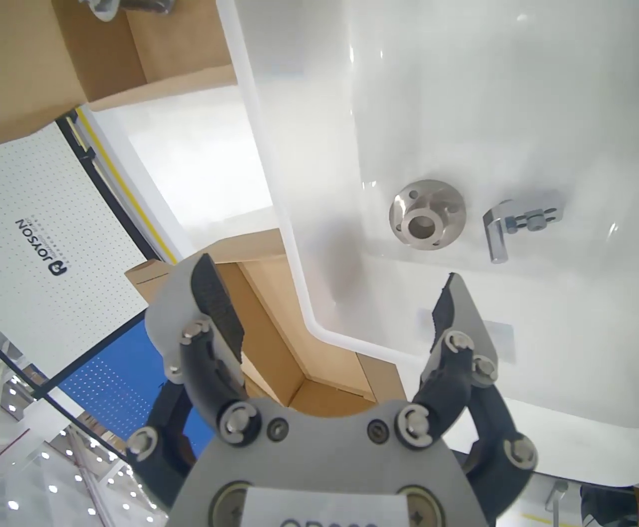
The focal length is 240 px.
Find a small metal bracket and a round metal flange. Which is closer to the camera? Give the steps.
Small metal bracket: pixel (519, 219), depth ≈ 14.4 cm
Round metal flange: pixel (427, 215), depth ≈ 16.8 cm
Comparison: 14.4 < 16.8
Answer: small metal bracket
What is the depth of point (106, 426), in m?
1.373
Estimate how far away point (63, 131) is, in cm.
139.5
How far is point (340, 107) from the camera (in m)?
0.164
